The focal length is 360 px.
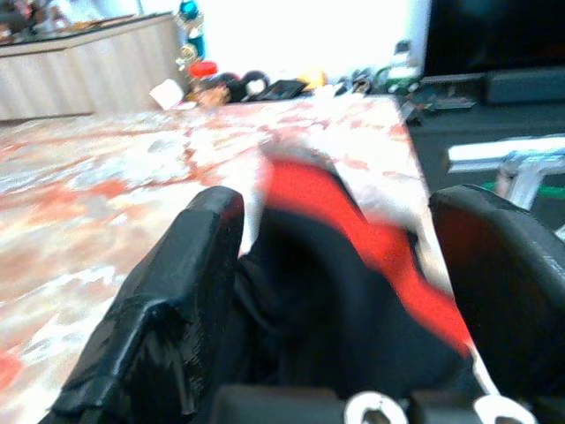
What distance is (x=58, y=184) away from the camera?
20.41 inches

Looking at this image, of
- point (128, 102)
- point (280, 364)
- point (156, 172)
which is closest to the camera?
point (280, 364)

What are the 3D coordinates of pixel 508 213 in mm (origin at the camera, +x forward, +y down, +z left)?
(72, 1, -46)

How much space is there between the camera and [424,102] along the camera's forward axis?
108.5cm

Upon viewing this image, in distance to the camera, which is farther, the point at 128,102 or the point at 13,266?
the point at 128,102

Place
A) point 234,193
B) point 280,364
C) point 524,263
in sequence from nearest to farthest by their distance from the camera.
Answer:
point 524,263, point 234,193, point 280,364

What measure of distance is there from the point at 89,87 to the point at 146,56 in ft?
0.964

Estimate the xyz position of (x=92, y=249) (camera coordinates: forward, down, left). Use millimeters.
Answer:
(365, 43, 196)

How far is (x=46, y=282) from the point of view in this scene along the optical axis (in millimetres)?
329

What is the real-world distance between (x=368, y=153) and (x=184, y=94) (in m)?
1.011

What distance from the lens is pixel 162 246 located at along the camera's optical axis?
6.6 centimetres

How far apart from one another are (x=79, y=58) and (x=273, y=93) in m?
0.514

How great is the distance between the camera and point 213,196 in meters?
0.086

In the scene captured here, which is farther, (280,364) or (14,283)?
(14,283)

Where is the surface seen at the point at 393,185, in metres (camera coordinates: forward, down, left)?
(0.404, -0.026, -0.127)

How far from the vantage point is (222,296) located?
0.074m

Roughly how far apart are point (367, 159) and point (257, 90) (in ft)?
2.911

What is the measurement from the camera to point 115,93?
3.204 feet

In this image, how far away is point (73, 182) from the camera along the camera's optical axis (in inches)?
20.38

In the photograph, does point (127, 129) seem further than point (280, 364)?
Yes

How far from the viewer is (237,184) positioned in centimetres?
44.8

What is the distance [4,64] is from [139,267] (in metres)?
1.110

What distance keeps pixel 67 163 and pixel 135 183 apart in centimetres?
18.4
